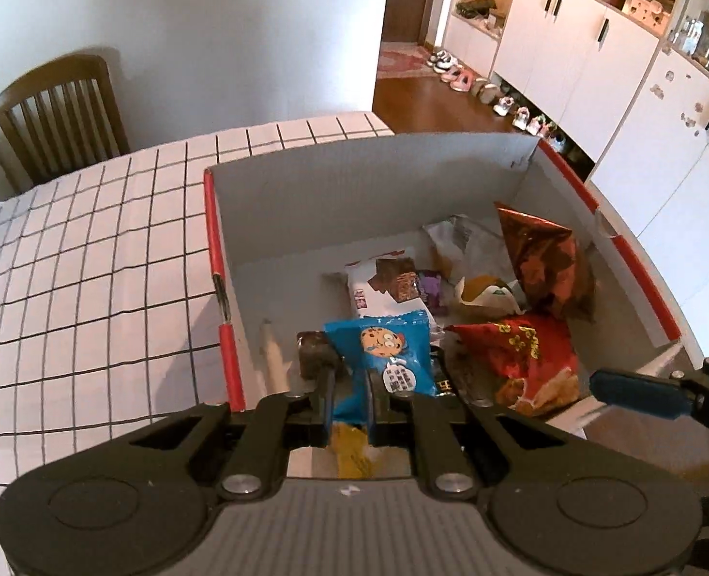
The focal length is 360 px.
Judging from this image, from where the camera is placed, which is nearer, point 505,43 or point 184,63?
point 184,63

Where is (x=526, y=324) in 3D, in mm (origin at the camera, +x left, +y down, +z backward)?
(-114, 24, -221)

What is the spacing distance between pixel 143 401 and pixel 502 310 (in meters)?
0.27

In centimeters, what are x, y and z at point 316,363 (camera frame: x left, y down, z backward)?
(2.5, 4.9, -23.2)

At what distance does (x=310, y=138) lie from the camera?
399mm

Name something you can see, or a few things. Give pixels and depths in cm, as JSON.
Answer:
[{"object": "blue cookie packet", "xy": [391, 355], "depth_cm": 19.9}, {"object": "red-rimmed cardboard box", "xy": [217, 239], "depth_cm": 18.4}]

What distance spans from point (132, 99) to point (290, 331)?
978mm

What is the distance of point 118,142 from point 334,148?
0.87 metres

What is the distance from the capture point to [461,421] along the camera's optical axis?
85mm

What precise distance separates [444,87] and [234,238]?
7.631ft

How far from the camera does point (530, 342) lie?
21.1 cm

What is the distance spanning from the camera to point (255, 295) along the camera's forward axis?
281 mm

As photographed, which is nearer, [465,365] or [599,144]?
[465,365]

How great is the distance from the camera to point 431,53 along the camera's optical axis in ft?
7.52

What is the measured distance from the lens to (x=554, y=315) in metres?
0.22

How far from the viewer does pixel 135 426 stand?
216 mm

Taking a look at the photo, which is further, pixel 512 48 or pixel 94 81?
pixel 512 48

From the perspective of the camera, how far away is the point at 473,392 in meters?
0.24
